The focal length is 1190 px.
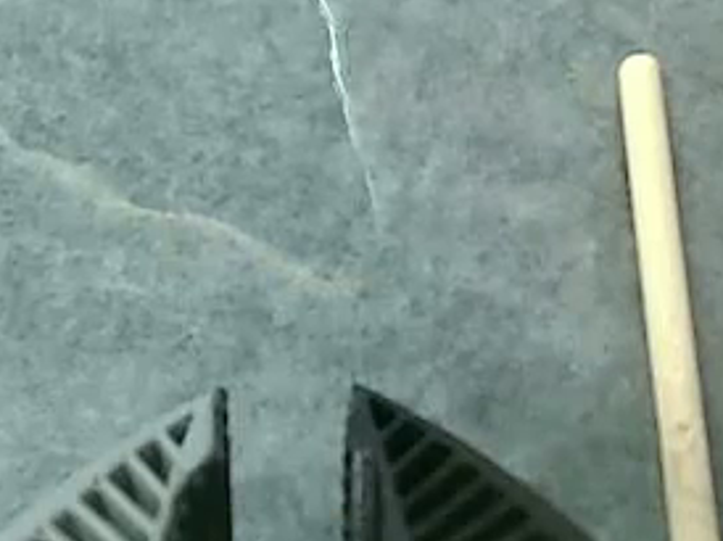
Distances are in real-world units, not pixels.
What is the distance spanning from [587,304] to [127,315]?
0.195 feet

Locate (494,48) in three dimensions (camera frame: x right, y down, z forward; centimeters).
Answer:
(1.8, -3.0, 16.3)

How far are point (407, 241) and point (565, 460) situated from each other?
3.4cm

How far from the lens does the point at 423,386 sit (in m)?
0.152

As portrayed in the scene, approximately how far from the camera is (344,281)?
15.5 centimetres

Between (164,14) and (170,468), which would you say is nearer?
(170,468)

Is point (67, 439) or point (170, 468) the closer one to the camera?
point (170, 468)

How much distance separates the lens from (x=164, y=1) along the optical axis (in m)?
0.165

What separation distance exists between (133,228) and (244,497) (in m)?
0.038

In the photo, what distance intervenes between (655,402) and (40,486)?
0.077 metres

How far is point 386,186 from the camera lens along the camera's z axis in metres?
0.158

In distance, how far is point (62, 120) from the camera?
0.528 feet

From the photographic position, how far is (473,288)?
155 mm

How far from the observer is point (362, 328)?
0.154 meters

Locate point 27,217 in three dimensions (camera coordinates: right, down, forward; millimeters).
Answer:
(-45, -7, 158)

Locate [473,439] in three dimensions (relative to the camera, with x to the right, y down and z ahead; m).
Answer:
(0.014, 0.021, 0.150)

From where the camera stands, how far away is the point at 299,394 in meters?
0.152

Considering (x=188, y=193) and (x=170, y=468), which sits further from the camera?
(x=188, y=193)

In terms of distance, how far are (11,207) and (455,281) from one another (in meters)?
0.060

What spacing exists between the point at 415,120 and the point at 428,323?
0.028 metres

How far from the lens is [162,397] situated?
0.497 ft
